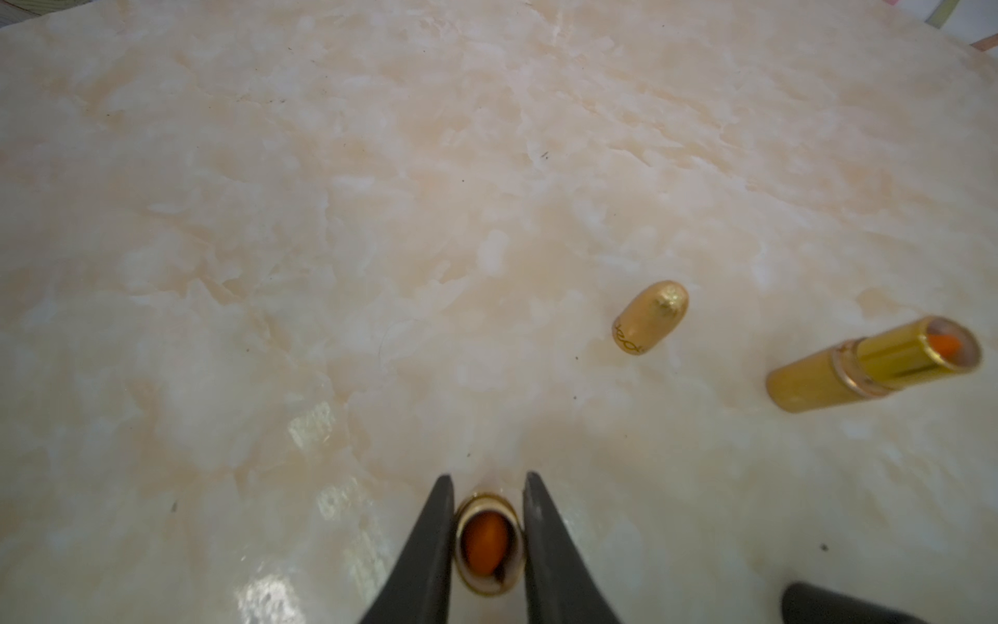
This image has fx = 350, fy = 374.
> What is the maximum extent of the loose bullet-shaped gold cap @ <653, 319>?
roughly 3.7 centimeters
> Please report the distance between the lens and the loose bullet-shaped gold cap @ <653, 319>.
roughly 13.4 centimeters
> Depth of the bench @ <379, 217> from the viewer?
roughly 18.3 centimeters
> Could you estimate how far the lipstick @ <488, 539> is from the camera?
roughly 8.5 centimeters
